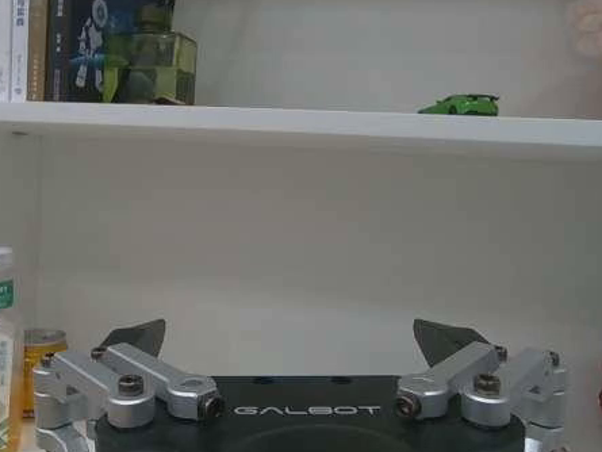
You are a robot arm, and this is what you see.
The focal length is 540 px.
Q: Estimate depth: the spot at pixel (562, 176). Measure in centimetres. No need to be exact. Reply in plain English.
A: Maybe 61 cm.
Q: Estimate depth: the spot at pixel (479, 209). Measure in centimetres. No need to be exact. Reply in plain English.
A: Maybe 63 cm.
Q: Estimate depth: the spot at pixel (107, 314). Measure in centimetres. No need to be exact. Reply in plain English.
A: Maybe 71 cm.
